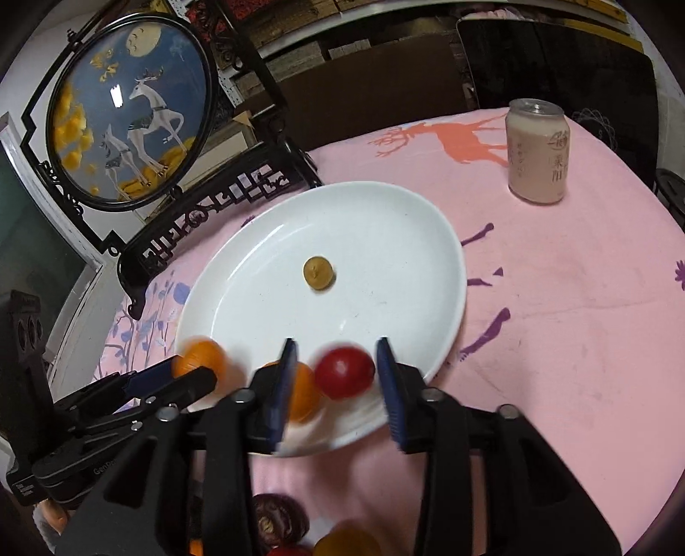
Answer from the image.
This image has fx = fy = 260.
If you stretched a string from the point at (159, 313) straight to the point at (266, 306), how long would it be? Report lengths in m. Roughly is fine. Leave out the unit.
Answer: 0.22
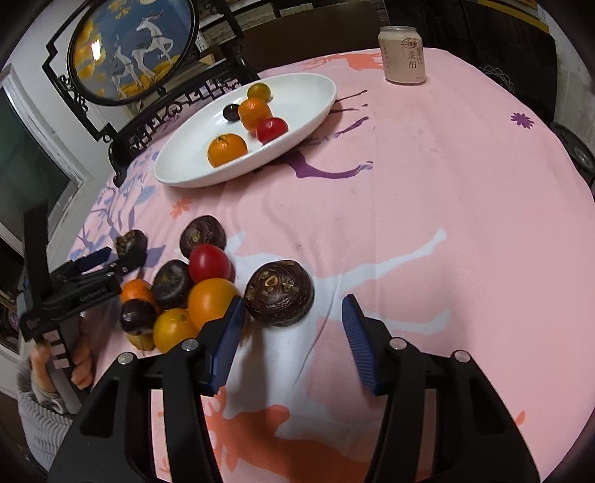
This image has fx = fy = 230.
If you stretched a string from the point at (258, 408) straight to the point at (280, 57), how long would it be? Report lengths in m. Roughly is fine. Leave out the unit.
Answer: 1.22
